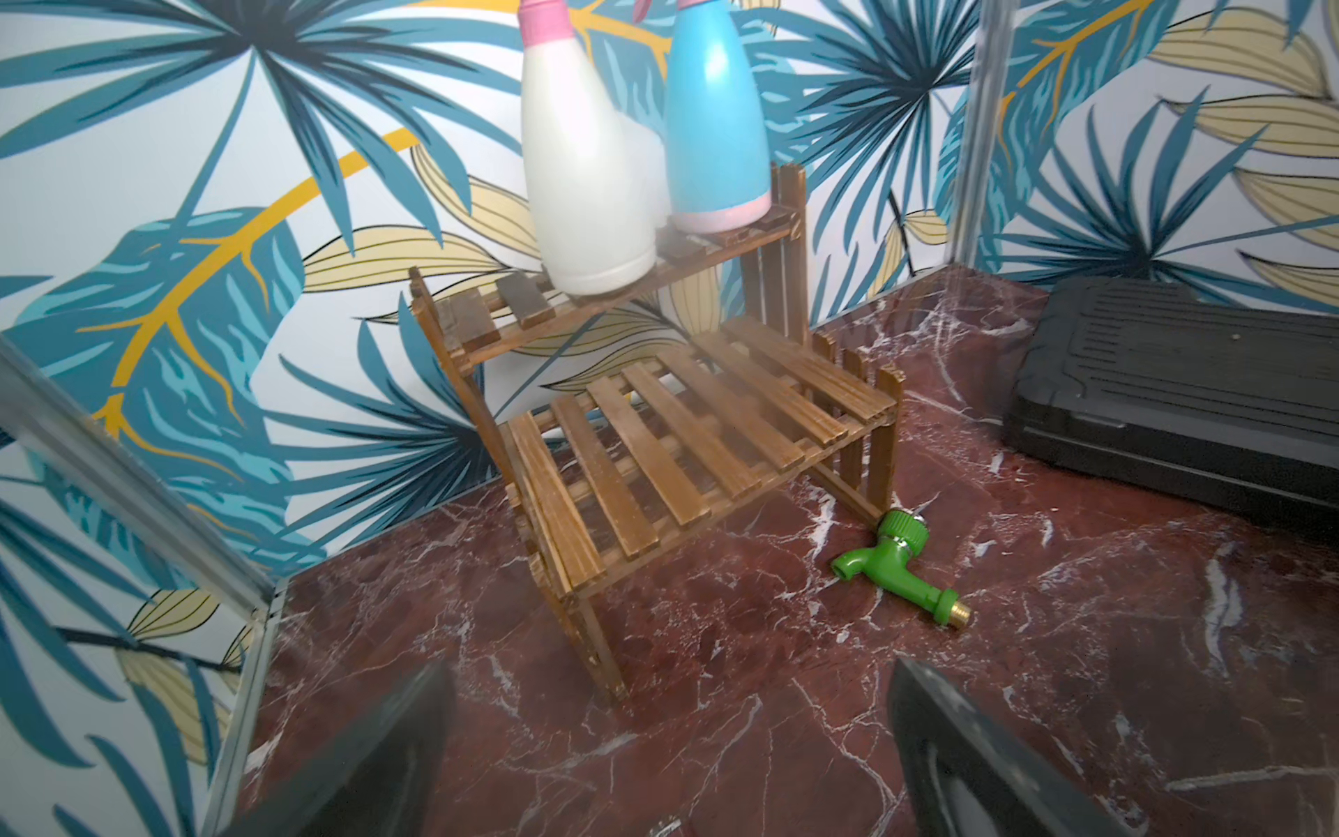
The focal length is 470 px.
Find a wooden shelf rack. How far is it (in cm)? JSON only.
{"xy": [688, 450], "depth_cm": 38.2}
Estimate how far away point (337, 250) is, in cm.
47.5
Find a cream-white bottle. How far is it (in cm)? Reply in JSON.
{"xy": [579, 167], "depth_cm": 28.6}
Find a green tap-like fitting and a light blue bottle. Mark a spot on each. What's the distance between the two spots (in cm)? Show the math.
Green tap-like fitting: at (891, 564), depth ≈ 40.9 cm
Light blue bottle: at (713, 116), depth ≈ 33.3 cm
Gap in the image plane ≈ 36.0 cm
Depth gap = 40.9 - 33.3 = 7.6 cm
Distance = √(gap in the image plane² + depth gap²) = √(36.0² + 7.6²) = 36.8 cm
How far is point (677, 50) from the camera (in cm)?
32.8
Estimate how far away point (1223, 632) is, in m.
0.34
